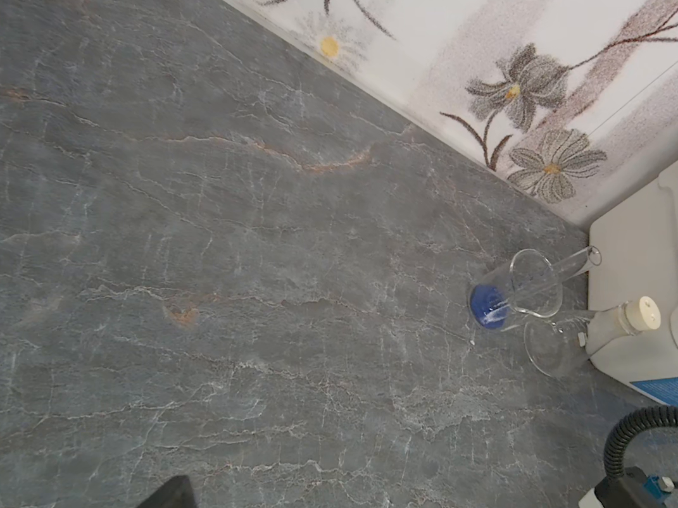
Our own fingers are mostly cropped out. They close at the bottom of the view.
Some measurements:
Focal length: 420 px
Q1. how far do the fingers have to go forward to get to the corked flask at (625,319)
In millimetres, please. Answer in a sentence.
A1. Moving straight along its axis, the tool tip reaches the level of the corked flask at (625,319) after 230 mm.

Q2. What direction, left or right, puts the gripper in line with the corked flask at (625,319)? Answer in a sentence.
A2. The lateral correction needed for the corked flask at (625,319) is to the right.

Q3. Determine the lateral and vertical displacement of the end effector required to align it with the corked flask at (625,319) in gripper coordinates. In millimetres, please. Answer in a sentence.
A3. To line the gripper up with the corked flask at (625,319) in its own frame, it should move 190 mm right and 110 mm down.

